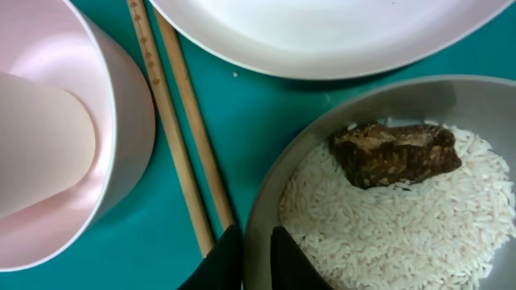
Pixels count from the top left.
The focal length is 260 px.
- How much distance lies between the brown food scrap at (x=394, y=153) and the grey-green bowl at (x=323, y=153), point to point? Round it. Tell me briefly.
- Around 0.03 m.
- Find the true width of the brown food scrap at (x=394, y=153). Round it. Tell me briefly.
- 0.02 m or so.
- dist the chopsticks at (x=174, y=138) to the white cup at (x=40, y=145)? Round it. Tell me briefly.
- Approximately 0.06 m.
